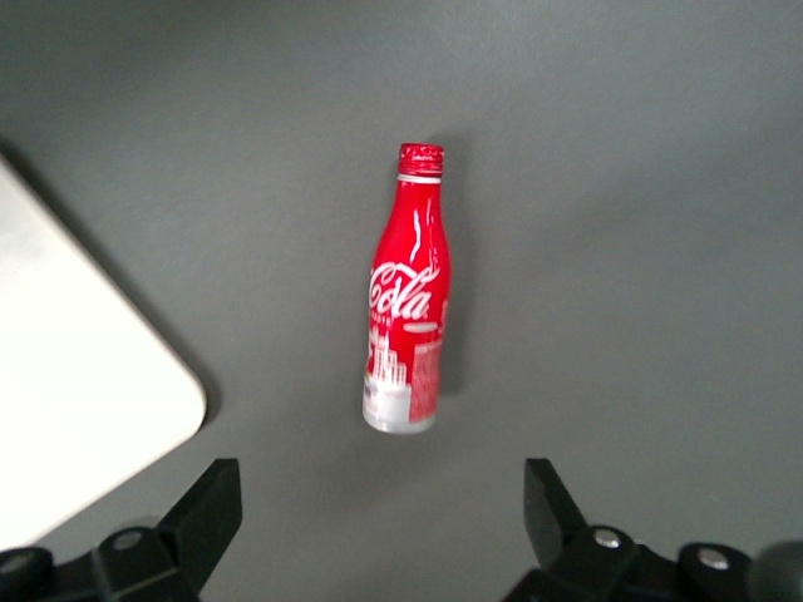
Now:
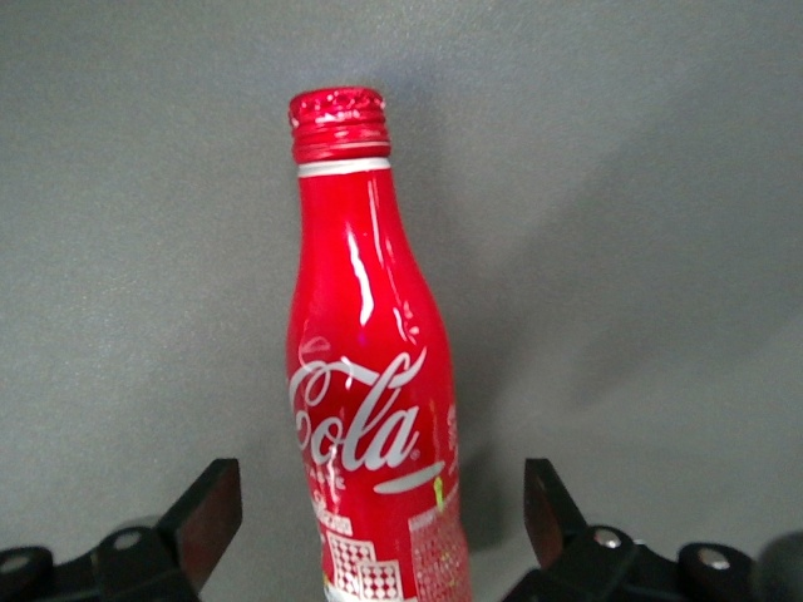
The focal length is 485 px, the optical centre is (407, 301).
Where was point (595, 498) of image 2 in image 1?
[514, 378]
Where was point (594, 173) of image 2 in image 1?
[544, 202]
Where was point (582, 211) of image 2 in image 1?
[534, 220]
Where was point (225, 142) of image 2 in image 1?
[360, 150]
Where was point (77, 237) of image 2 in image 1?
[276, 183]
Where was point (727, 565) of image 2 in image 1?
on the gripper
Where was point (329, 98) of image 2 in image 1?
[421, 149]
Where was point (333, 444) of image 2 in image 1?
[389, 303]
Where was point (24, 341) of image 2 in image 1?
[238, 230]
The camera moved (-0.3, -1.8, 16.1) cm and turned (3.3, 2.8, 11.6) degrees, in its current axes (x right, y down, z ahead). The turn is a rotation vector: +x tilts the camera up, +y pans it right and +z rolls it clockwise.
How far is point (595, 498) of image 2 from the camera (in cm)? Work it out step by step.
Match in image 1: (514, 378)
Lens distortion: small
With the camera's turn undone = (514, 378) rotated by (-3.3, -2.8, -11.6) degrees = (506, 385)
Parallax in y = 385 - 498 = -113 px
Pixels from centre = 385 - 301 = 84 px
Depth = (focal length · move down - pixels from centre · move ahead) / parallax = (485 · (-1.8) - 84 · 16.1) / (-113) = (-873 - 1352.4) / (-113) = -2225.4 / (-113) = 19.7 cm
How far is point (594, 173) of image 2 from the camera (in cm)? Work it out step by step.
Match in image 1: (544, 202)
Lens distortion: small
With the camera's turn undone = (544, 202) rotated by (-3.3, -2.8, -11.6) degrees = (498, 209)
Parallax in x = 498 - 594 = -96 px
Pixels from centre = 498 - 407 = 91 px
Depth = (focal length · move right - pixels from centre · move ahead) / parallax = (485 · (-0.3) - 91 · 16.1) / (-96) = (-145.5 - 1465.1) / (-96) = -1610.6 / (-96) = 16.8 cm
